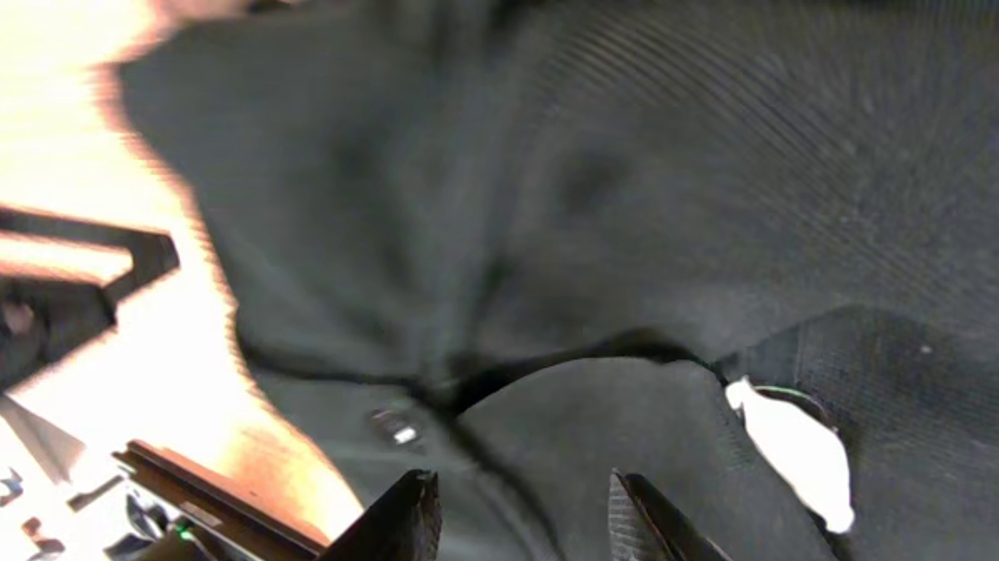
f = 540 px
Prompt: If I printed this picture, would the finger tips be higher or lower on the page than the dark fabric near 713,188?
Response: Lower

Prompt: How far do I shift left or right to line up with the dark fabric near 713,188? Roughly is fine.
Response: Right by 4 cm

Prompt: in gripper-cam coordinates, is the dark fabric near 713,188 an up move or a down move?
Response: Up

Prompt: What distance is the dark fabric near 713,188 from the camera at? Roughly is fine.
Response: 12 cm

